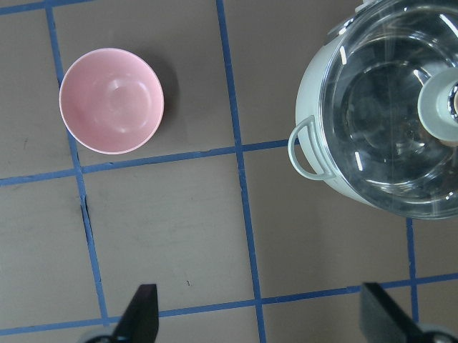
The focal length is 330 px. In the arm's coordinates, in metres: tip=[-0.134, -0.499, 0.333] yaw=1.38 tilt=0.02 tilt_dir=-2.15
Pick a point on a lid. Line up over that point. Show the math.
Lid: at (391, 73)
Going straight down, the gripper lands at: (242, 188)
Gap right in the image ≈ 0.195 m
Gap up in the image ≈ 0.158 m
Image right, in the arm's axes = (cos(yaw), sin(yaw)) = (cos(1.38), sin(1.38)) = (0.190, 0.982)
Image up, in the arm's axes = (-sin(yaw), cos(yaw)) = (-0.982, 0.190)
Move = gap right × image right + gap up × image up = 0.195 × (0.190, 0.982) + 0.158 × (-0.982, 0.190) = (-0.118, 0.222) m
Target = tip + move = (-0.134, -0.499) + (-0.118, 0.222) = (-0.252, -0.277) m
Length of the move = √((-0.118)² + 0.222²) = 0.251 m
Already lined up (within 0.02 m)? 0.251 ≥ 0.02, so no
